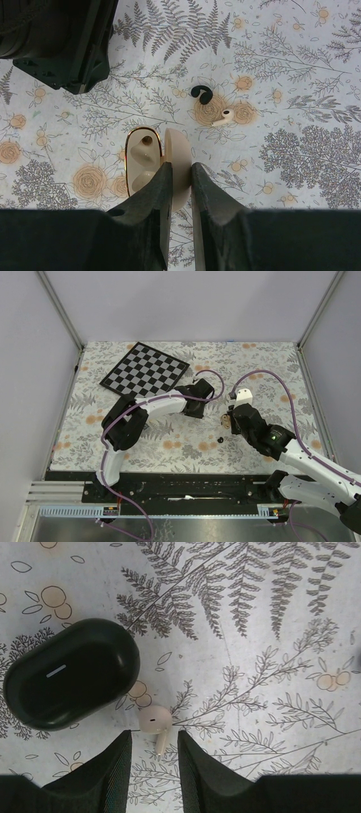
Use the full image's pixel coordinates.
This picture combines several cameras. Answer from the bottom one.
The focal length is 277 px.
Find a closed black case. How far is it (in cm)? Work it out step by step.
Position in the image: (70, 673)
Endpoints: (10, 710), (133, 640)
Span in pixels = √((133 - 10)² + (710 - 640)²) = 142 px
Physical span ≈ 6.5 cm
Depth = focal length × physical span / span in pixels = 277 × 6.5 / 142 = 12.7 cm
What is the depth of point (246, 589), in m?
0.13
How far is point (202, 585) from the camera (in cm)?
13.1
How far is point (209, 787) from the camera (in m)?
0.07
